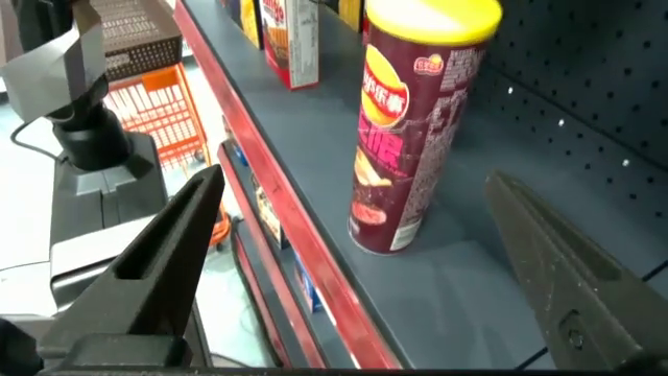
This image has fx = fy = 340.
Query: What's the depth of the can near <419, 124> in this frame, in inches? Reply in plain English.
Result: By my estimate, the can near <419, 124> is 8.1in from the camera.
Query: What's the camera depth reading for the surface at <576, 194>, in inches? Reply in plain English.
Result: Measured from the camera, the surface at <576, 194> is 14.6in away.
Query: Can you tell how far the surface at <112, 65> is from the camera, in inches? Reply in plain English.
Result: From the viewpoint of this photo, the surface at <112, 65> is 28.3in away.
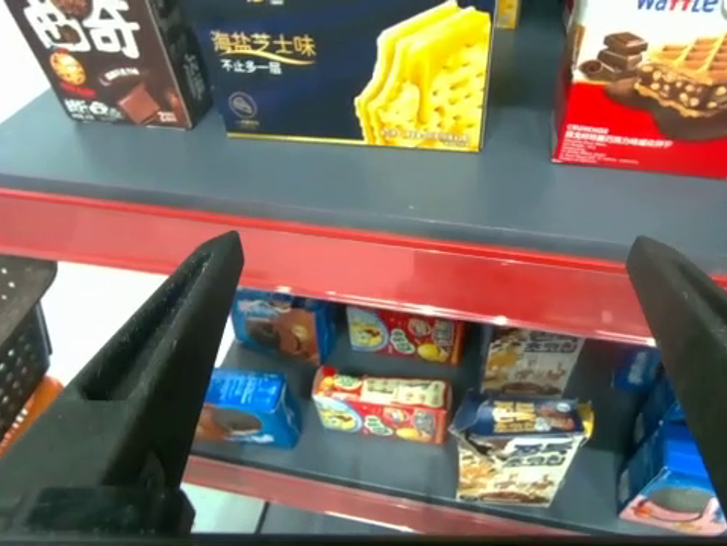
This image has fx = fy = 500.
Query: What's the depth of the surface at <159, 428> in this frame, in inches? Reply in plain English.
Result: By my estimate, the surface at <159, 428> is 3.2in from the camera.
Query: What's the camera depth reading for the surface at <209, 304>, in inches? Reply in plain English.
Result: Measured from the camera, the surface at <209, 304> is 4.1in away.
Query: Can you tell how far the surface at <697, 282> is from the camera, in inches? Reply in plain English.
Result: From the viewpoint of this photo, the surface at <697, 282> is 3.9in away.
